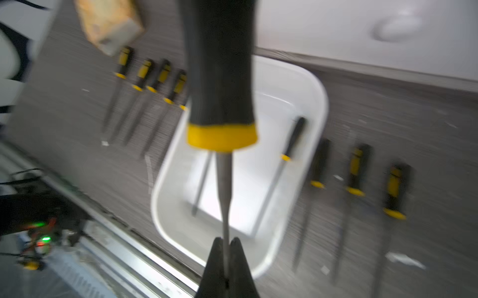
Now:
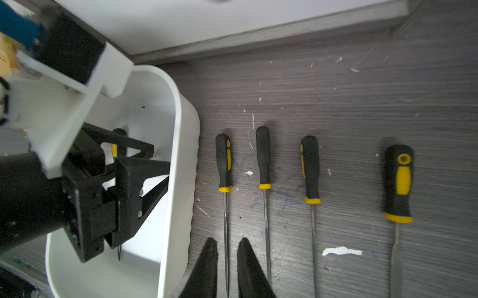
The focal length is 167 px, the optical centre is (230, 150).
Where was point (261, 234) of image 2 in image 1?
[337, 229]
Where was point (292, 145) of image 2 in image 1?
[381, 166]
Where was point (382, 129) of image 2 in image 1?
[463, 177]
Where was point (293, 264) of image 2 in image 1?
[359, 259]
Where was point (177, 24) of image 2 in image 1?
[332, 43]
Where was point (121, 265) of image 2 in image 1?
[196, 221]
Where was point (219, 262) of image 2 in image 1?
[293, 242]
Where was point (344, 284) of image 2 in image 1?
[401, 285]
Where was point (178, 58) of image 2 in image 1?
[303, 65]
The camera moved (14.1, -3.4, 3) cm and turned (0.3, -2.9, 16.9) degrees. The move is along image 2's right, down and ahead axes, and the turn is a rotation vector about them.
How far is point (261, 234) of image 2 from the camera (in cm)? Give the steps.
Match in image 1: (337, 229)
Lens distortion: small, but non-square pixels can throw off triangulation
Depth by eye ≈ 18.2 cm
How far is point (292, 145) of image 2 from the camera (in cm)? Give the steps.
Match in image 1: (381, 166)
Lens distortion: small
Without the rotation = (381, 166) rotated by (-0.3, 2.9, -16.9) degrees = (395, 120)
Shift in x = 395 − 292 = 103 px
Pixels from centre = 395 − 230 = 165 px
Depth = (focal length × move right − pixels from centre × move ahead) / shift = (167 × 14.1 − 165 × 3) / 103 = (2354.7 − 495) / 103 = 1859.7 / 103 = 18.1 cm
